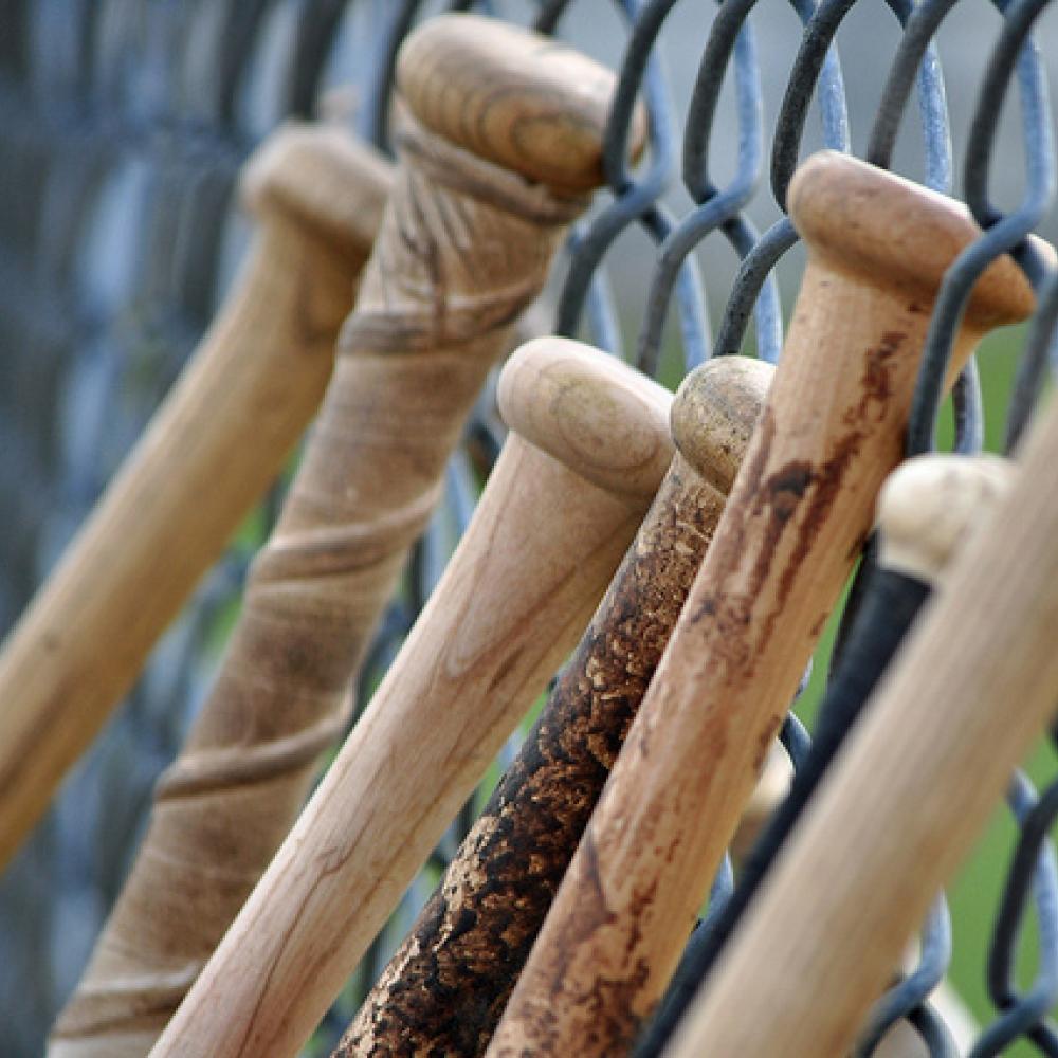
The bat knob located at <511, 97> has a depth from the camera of 44.7 cm.
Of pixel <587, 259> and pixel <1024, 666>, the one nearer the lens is pixel <1024, 666>.
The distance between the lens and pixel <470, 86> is 44.6 cm.
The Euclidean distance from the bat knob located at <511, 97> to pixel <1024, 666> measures 19.5 cm.
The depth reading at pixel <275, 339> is 54.9 cm.
